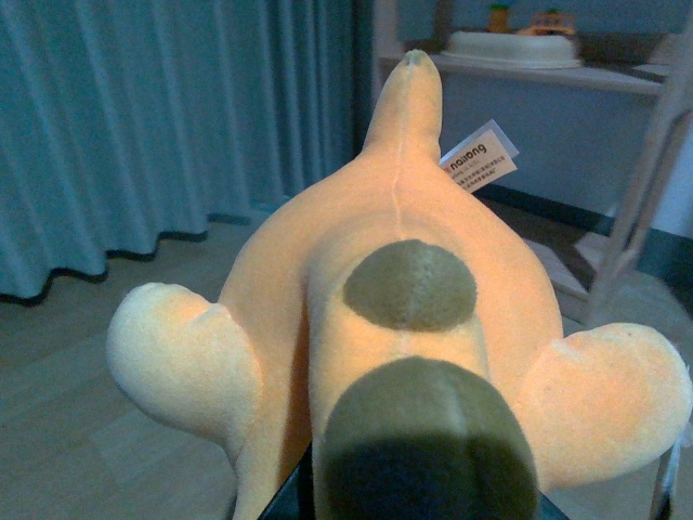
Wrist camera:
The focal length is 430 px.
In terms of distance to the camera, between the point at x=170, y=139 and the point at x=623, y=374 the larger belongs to the point at x=170, y=139.
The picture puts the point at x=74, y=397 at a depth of 76 centimeters.
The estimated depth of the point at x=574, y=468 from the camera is 12 centimeters.
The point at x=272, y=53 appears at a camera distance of 114 centimeters.
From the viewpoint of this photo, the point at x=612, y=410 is 12 centimeters away.
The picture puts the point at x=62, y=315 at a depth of 92 centimeters.
